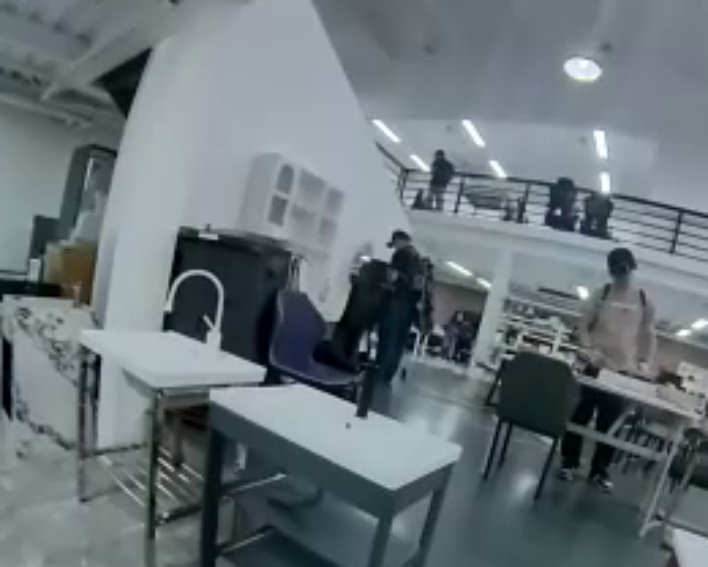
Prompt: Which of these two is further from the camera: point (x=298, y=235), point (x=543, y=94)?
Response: Point (x=543, y=94)

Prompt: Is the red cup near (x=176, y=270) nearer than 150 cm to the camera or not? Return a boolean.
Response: I'd need a view that shows the red cup, and this one doesn't.

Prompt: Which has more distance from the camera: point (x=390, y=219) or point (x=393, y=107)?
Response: Point (x=393, y=107)

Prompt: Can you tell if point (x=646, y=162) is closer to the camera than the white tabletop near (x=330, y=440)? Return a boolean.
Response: False

